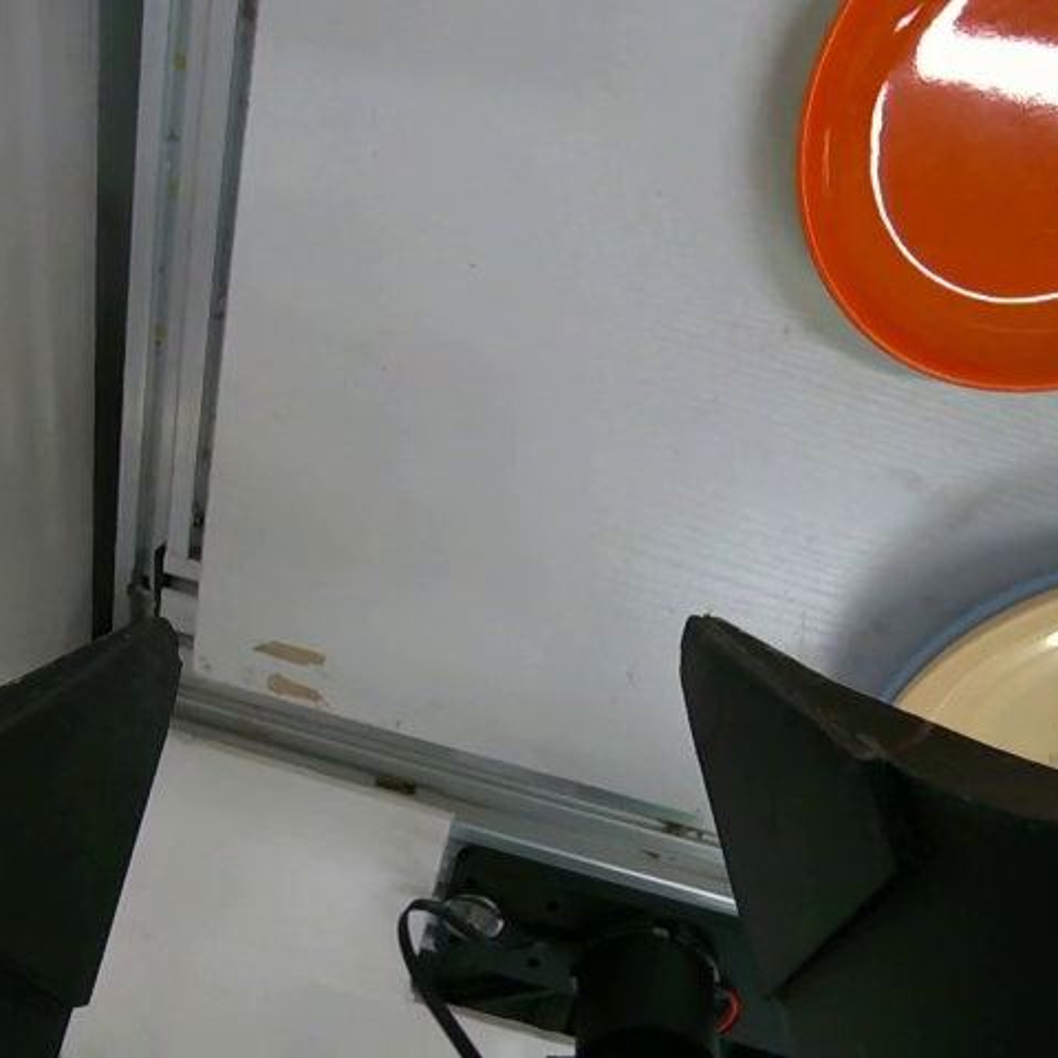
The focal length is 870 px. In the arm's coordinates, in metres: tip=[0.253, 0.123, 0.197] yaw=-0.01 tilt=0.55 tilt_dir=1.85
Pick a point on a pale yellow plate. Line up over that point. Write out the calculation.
Pale yellow plate: at (1050, 682)
Spot straight below the gripper: (526, 407)
Error right in the picture ≈ 0.201 m
Error up in the picture ≈ -0.099 m
Picture right, in the arm's axes = (cos(yaw), sin(yaw)) = (cos(-0.01), sin(-0.01)) = (1.000, -0.010)
Picture up, in the arm's axes = (-sin(yaw), cos(yaw)) = (0.010, 1.000)
Move = error right × picture right + error up × picture up = 0.201 × (1.000, -0.010) + (-0.099) × (0.010, 1.000) = (0.200, -0.101) m
Target = tip + move = (0.253, 0.123) + (0.200, -0.101) = (0.453, 0.022) m
Length of the move = √(0.200² + (-0.101)²) = 0.224 m
Lined up to begin with (within 0.02 m)? 0.224 ≥ 0.02, so no
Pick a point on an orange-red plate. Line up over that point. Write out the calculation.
Orange-red plate: at (975, 159)
Spot straight below the gripper: (526, 407)
Error right in the picture ≈ 0.137 m
Error up in the picture ≈ 0.082 m
Picture right, in the arm's axes = (cos(yaw), sin(yaw)) = (cos(-0.01), sin(-0.01)) = (1.000, -0.010)
Picture up, in the arm's axes = (-sin(yaw), cos(yaw)) = (0.010, 1.000)
Move = error right × picture right + error up × picture up = 0.137 × (1.000, -0.010) + 0.082 × (0.010, 1.000) = (0.138, 0.081) m
Target = tip + move = (0.253, 0.123) + (0.138, 0.081) = (0.391, 0.204) m
Length of the move = √(0.138² + 0.081²) = 0.160 m
Lined up to begin with (within 0.02 m)? 0.160 ≥ 0.02, so no
